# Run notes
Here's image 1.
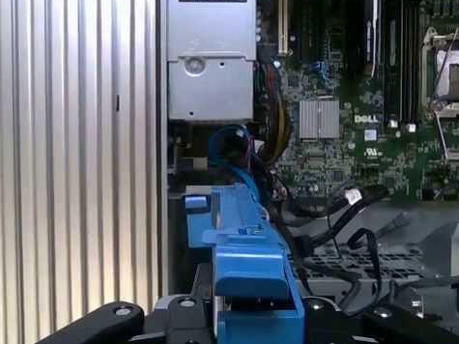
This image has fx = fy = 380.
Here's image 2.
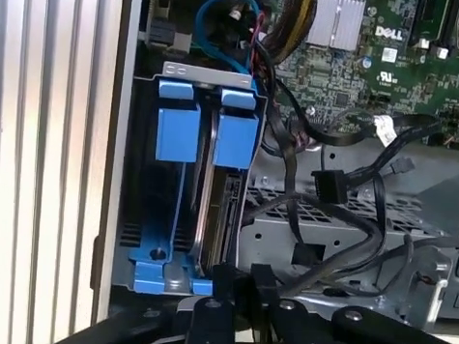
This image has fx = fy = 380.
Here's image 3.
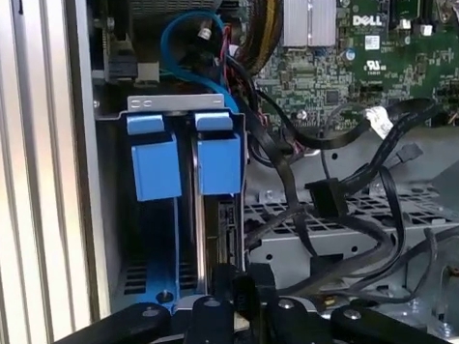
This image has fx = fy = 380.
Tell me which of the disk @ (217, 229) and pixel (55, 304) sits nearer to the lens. disk @ (217, 229)
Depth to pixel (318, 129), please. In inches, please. 13
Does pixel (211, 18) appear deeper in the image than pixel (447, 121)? No.
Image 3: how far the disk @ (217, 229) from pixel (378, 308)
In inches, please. 5
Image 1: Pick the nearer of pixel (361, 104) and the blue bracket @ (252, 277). blue bracket @ (252, 277)
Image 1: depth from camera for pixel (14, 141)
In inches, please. 17
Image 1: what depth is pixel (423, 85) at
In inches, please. 17
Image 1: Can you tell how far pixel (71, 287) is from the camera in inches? 18
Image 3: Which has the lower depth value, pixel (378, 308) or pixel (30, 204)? pixel (378, 308)
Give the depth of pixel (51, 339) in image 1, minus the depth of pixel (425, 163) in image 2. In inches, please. -11
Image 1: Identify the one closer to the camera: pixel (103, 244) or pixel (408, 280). pixel (408, 280)
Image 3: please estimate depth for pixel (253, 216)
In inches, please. 12
